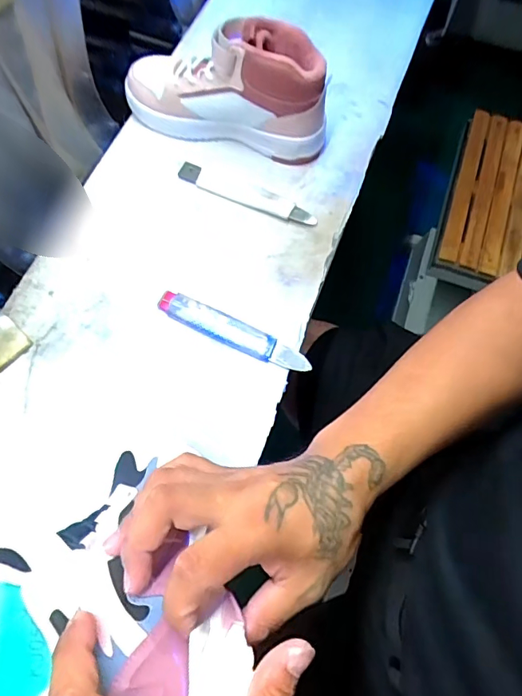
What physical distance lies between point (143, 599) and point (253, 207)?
40.1 cm

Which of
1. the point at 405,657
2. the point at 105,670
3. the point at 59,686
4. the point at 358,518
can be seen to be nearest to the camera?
the point at 59,686

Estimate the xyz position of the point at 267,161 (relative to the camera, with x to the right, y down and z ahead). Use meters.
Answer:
(0.008, -0.217, 0.556)

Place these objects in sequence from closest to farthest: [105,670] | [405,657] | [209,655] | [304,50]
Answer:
1. [105,670]
2. [209,655]
3. [405,657]
4. [304,50]

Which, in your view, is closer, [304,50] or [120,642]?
[120,642]

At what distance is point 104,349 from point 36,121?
0.242 metres

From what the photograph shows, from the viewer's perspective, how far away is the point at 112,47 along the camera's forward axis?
662 millimetres

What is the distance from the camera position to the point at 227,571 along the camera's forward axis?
0.248 meters

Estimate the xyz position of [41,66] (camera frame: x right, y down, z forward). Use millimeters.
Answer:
(-203, -261, 442)

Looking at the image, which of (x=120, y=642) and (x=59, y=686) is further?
(x=120, y=642)

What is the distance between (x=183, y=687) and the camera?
249mm

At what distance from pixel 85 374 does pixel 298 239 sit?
0.266 meters

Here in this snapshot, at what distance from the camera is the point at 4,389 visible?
45.4cm

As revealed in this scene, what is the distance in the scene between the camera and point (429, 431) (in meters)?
0.321

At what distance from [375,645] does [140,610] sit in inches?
9.85

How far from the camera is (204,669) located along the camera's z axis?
0.259 metres

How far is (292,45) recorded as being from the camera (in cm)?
46.5

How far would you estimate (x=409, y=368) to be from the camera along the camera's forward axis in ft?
1.155

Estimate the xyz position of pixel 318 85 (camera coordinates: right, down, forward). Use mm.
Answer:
(56, -254, 463)

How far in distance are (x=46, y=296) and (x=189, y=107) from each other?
255 mm

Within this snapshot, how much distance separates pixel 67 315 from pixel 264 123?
28.9 centimetres

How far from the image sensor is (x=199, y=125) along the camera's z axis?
536mm
